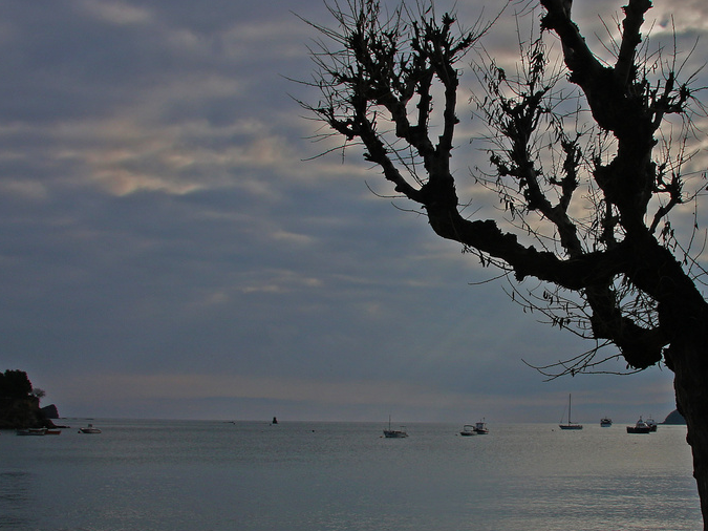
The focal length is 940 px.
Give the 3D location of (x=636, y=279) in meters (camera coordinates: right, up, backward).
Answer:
(2.20, -0.11, -7.05)

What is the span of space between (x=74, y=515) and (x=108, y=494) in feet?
45.7

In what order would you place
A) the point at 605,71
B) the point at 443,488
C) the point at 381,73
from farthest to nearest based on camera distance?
the point at 443,488, the point at 381,73, the point at 605,71

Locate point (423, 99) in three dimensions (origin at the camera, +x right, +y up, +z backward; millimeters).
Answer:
(637, 1470, -8310)

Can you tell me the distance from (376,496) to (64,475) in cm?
3346

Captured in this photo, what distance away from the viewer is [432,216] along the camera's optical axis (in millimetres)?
7888

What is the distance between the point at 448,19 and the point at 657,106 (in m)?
2.06

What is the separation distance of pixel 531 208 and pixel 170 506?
4822 centimetres

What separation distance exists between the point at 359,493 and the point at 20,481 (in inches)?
1096

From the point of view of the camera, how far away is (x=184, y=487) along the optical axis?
68.1 meters

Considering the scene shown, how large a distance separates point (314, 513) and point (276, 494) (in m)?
13.7

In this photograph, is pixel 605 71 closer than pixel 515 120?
Yes

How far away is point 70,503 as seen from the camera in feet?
181

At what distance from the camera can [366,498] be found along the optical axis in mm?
56784

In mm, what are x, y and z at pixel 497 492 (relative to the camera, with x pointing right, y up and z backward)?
(9805, -15275, -62485)

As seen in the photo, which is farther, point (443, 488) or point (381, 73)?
point (443, 488)

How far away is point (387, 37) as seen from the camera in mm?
8583

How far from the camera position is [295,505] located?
52.9 m

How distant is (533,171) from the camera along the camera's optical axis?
27.8 feet

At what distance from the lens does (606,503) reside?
54121 millimetres

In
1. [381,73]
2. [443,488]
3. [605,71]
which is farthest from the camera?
[443,488]

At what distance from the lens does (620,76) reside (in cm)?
665
